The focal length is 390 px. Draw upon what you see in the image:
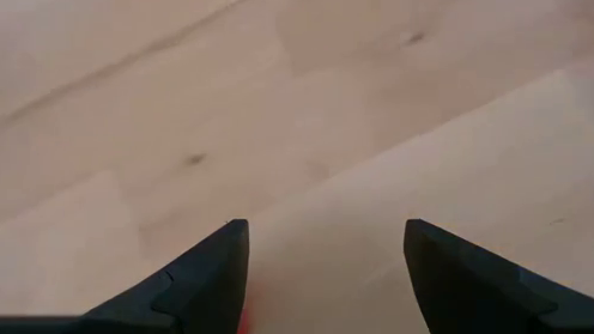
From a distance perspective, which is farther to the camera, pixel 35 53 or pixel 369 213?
pixel 35 53

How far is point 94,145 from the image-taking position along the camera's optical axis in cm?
17.2

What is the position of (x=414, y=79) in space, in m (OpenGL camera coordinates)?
(0.050, 0.037, -0.167)

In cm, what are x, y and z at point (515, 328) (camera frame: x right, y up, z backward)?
(3.4, -2.6, -6.1)

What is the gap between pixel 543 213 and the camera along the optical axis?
0.511 feet

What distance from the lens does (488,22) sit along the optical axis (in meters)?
0.17

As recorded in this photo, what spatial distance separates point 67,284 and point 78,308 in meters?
0.01

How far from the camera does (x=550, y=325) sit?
0.06 metres

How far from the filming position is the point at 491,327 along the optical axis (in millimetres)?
67

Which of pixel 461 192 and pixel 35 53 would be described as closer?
pixel 461 192

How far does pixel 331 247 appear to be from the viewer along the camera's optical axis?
0.16 meters

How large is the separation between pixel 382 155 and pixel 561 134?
0.239 ft

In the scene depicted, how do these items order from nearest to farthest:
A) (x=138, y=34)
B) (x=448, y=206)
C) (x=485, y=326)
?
1. (x=485, y=326)
2. (x=448, y=206)
3. (x=138, y=34)

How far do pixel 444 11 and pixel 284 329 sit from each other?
0.15 meters

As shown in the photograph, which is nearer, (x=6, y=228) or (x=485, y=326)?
(x=485, y=326)

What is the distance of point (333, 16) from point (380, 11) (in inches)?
0.81

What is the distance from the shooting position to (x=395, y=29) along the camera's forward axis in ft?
0.56

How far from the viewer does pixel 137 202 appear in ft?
0.55

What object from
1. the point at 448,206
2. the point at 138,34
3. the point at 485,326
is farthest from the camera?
the point at 138,34

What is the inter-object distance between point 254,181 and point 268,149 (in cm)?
1.5

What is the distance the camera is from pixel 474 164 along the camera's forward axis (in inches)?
6.31

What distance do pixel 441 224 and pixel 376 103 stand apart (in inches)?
2.23

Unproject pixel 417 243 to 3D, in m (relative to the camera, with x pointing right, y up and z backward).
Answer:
(0.029, -0.019, -0.095)
